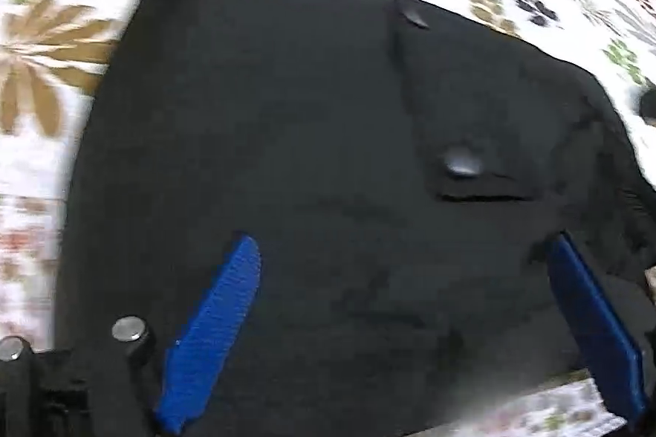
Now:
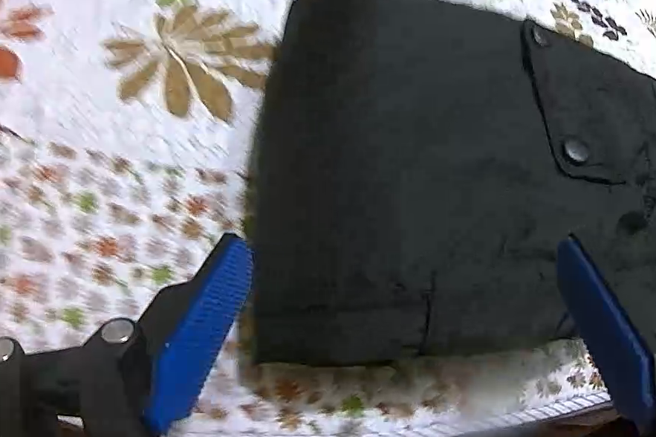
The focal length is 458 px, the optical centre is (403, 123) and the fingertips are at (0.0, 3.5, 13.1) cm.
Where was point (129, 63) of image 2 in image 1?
out of view
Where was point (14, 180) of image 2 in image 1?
out of view
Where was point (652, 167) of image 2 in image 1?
[576, 176]
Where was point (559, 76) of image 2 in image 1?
[439, 66]
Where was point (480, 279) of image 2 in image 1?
[302, 357]
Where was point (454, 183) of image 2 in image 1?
[288, 218]
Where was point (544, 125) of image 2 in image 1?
[414, 132]
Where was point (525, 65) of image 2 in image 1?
[393, 54]
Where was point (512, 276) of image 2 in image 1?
[351, 346]
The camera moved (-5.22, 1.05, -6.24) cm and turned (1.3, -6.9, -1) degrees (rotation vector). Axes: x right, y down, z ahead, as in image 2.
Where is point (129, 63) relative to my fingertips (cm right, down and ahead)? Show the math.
In image 1: out of view, so can't triangulate
Estimated depth ~ 28.5 cm
Right of the camera ~ -19.7 cm
Down from the camera ~ -4.3 cm
From the fingertips = (right, down, depth) - fingertips = (-19.7, -4.3, 28.5) - (0.0, 3.5, 13.1) = (-19.7, -7.8, 15.4) cm
Is that point where the fingertips would close? no
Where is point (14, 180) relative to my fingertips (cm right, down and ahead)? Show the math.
In image 1: out of view, so can't triangulate
Estimated depth ~ 19.5 cm
Right of the camera ~ -23.0 cm
Down from the camera ~ 3.4 cm
From the fingertips = (right, down, depth) - fingertips = (-23.0, 3.4, 19.5) - (0.0, 3.5, 13.1) = (-23.0, -0.1, 6.4) cm
Is that point where the fingertips would close? no
